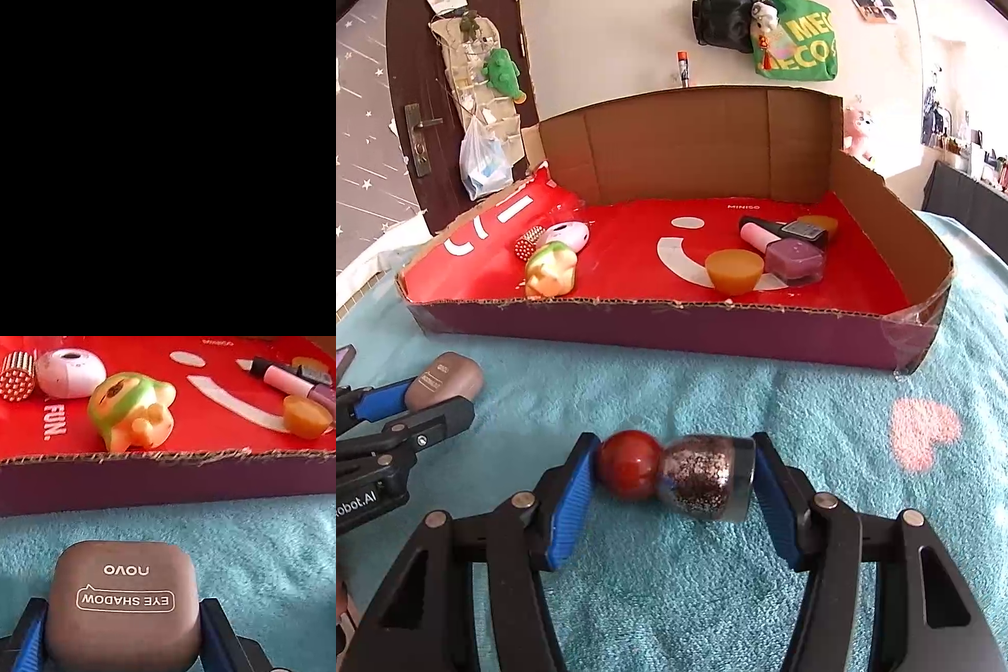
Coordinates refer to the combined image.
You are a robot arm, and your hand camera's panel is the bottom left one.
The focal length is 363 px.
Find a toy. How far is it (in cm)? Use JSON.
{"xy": [130, 409], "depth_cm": 17.2}
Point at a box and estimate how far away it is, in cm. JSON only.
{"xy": [155, 488], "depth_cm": 15.4}
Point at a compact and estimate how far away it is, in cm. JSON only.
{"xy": [121, 610], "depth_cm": 10.6}
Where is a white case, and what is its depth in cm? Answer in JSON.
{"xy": [70, 371], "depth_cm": 21.6}
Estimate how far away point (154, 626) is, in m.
0.103
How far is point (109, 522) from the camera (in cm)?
16.4
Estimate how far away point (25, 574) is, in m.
0.142
